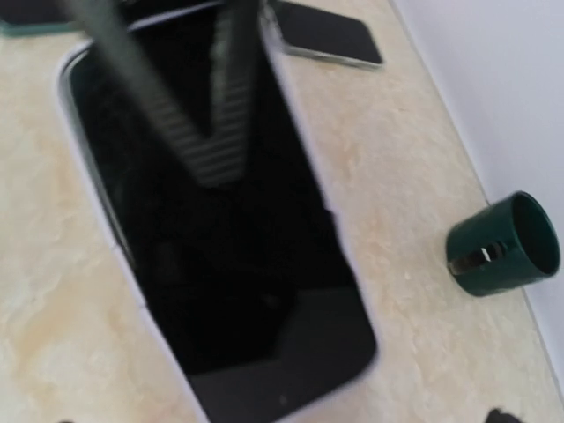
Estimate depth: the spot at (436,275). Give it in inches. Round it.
17 in
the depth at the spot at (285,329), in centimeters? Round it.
16 cm
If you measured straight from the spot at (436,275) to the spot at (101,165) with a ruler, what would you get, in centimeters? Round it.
36 cm
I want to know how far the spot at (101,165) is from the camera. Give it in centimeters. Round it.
14 cm
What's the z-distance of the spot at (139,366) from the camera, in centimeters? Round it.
25 cm
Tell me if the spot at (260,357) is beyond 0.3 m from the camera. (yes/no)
No
